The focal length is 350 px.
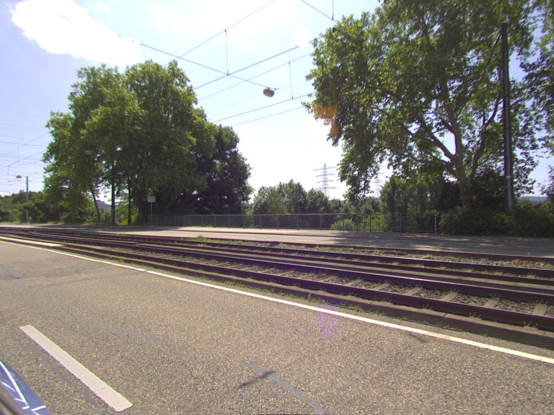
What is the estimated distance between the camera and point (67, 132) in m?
43.1

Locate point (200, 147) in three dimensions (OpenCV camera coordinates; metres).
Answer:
(-10.49, -8.00, 47.77)

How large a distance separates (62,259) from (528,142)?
25.9 meters

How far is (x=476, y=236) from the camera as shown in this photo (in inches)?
734

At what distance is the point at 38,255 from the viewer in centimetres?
1348

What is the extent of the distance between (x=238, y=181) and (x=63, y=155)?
25422mm

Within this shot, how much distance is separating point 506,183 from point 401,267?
42.1 feet

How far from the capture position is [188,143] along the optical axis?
1726 inches

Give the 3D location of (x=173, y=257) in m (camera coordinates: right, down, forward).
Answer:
(-3.88, 1.82, 13.12)

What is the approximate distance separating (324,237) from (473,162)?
11020 millimetres

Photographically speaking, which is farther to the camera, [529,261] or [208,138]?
[208,138]

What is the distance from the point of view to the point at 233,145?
175 ft

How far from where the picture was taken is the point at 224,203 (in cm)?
5210

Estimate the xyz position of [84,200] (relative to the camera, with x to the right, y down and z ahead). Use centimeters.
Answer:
(-3289, -116, 5986)

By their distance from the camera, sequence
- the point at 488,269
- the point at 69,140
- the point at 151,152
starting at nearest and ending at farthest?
the point at 488,269 < the point at 151,152 < the point at 69,140

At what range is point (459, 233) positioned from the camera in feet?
62.5

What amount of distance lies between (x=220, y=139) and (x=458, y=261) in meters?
44.2

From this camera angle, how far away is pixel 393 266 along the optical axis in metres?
10.4

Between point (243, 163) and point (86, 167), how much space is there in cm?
2090

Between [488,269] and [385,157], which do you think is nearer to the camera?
[488,269]

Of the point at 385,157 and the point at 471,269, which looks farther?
the point at 385,157

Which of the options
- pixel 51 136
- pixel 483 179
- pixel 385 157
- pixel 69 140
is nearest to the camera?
pixel 483 179

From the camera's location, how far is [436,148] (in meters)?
23.7
